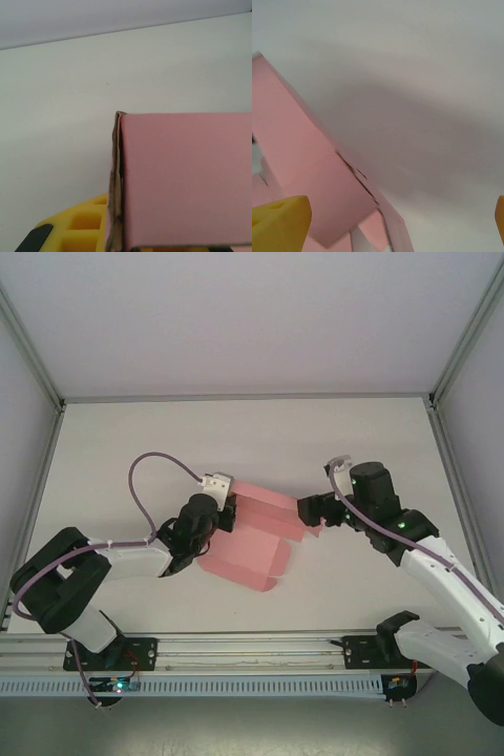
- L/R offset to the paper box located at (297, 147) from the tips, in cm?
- Left: 7.4 centimetres.
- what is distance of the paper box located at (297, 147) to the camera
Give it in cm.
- Roughly 14.0 centimetres.
